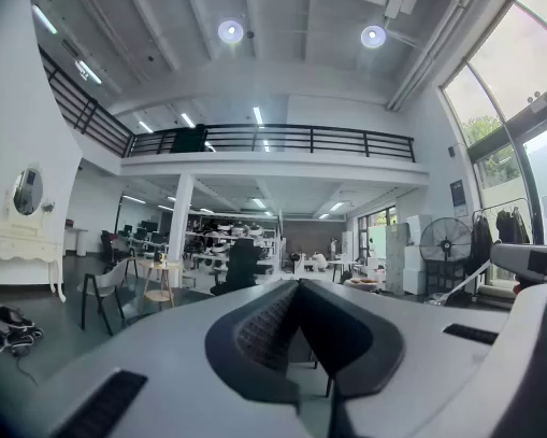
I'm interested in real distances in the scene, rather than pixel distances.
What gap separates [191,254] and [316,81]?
6.296m

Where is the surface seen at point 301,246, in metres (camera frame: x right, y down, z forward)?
(1.453, 1.500, 8.548)

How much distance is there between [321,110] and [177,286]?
6.340 meters

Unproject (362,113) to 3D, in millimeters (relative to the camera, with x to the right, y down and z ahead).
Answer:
(2799, -3350, 4053)

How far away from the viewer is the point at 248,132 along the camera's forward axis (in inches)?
164.78

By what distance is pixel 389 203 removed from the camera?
5.594 m

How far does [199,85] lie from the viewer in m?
4.507

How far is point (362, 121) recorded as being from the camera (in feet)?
13.205

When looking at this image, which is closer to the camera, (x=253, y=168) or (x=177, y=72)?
(x=253, y=168)

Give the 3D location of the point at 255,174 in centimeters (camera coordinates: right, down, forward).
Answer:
(-44.0, -102.2, 372.4)

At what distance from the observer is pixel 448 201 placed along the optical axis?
8.463 feet

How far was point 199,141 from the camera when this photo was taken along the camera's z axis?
168.90 inches

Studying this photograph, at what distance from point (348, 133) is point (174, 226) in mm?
5245

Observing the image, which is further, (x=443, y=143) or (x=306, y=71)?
(x=306, y=71)

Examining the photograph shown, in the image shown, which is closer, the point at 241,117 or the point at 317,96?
the point at 317,96

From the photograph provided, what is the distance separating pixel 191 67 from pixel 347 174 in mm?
7201

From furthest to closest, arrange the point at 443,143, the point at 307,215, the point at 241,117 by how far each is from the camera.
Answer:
the point at 307,215, the point at 241,117, the point at 443,143

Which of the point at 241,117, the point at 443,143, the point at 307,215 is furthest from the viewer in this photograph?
the point at 307,215

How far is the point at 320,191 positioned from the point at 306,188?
0.527 metres

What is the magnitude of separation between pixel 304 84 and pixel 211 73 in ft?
11.504

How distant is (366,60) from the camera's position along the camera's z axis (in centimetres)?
353.4

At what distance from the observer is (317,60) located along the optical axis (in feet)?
13.363

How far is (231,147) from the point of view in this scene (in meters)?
4.376
